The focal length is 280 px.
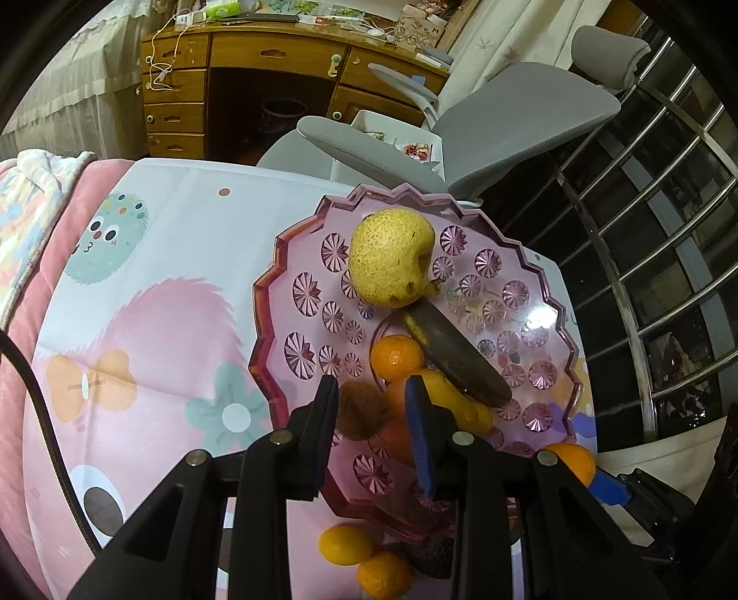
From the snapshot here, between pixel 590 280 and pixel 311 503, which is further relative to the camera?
pixel 590 280

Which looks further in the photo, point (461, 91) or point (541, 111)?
point (461, 91)

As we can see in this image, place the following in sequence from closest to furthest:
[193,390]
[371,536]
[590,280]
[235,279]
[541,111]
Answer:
1. [371,536]
2. [193,390]
3. [235,279]
4. [541,111]
5. [590,280]

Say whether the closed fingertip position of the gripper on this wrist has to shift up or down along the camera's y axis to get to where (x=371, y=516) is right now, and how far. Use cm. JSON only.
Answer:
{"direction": "down", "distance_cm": 6.7}

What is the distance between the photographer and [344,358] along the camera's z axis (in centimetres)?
20.5

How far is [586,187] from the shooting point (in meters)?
0.468

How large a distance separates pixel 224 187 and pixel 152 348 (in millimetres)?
184

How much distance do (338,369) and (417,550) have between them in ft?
0.456

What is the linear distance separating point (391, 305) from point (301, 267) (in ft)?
0.220

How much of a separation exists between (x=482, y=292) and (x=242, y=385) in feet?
0.762

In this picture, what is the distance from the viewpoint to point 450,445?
2.92 inches

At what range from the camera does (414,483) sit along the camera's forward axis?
6.05 inches

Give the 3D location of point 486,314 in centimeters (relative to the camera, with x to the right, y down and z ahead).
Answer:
(11.9, 0.1, 26.6)

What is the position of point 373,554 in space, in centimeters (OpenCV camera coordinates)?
(0.4, 16.3, 14.1)

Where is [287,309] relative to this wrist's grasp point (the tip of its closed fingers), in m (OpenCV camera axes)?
(-0.047, -0.037, 0.033)

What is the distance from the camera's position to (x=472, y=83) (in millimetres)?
566

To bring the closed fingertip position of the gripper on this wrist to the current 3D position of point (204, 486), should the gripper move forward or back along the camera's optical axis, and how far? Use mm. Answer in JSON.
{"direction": "back", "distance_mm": 76}

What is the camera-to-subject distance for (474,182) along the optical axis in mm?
429

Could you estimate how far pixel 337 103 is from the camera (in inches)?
31.48

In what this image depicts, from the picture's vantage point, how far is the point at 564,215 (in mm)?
542

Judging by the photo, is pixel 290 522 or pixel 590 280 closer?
pixel 290 522

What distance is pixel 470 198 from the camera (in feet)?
1.603

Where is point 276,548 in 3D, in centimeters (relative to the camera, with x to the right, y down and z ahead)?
(-1.9, 4.8, 4.1)

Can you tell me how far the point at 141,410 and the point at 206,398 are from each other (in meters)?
0.056

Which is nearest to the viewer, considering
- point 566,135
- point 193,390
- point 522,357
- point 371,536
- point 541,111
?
point 371,536

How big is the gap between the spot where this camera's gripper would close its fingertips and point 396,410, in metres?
0.045

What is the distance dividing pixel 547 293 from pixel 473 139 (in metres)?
0.409
